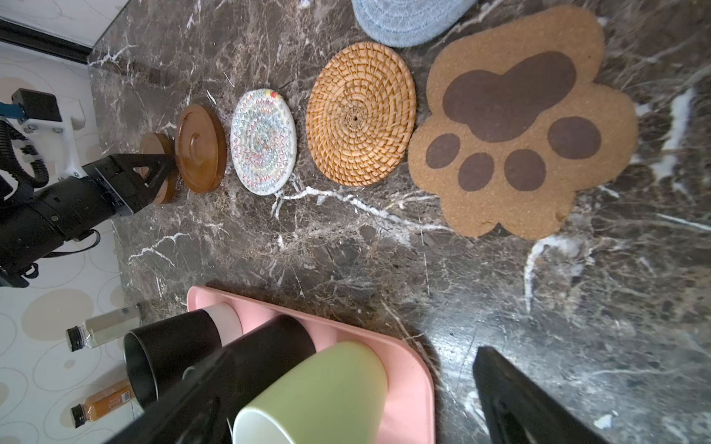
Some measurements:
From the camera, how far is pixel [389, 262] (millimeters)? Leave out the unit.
210
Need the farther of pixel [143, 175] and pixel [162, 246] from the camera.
pixel [162, 246]
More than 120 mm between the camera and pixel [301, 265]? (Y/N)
Y
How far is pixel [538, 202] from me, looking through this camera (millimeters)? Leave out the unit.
147
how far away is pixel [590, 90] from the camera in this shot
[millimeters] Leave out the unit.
130
